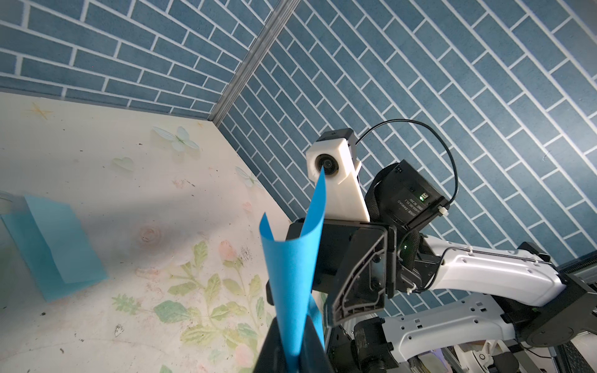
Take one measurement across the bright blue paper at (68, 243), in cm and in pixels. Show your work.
True size ≈ 12.6 cm
Endpoints: (46, 198), (86, 281)
Apparent size = √((86 - 46)² + (281 - 198)²) = 92 px
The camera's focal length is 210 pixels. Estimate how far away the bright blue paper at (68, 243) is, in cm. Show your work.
Depth = focal length · true size / apparent size = 210 · 12.6 / 92 = 28.8 cm
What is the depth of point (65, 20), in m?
0.34
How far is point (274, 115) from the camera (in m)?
0.71
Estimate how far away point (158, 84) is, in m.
0.54
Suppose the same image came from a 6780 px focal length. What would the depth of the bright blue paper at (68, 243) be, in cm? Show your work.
Depth = focal length · true size / apparent size = 6780 · 12.6 / 92 = 928.6 cm
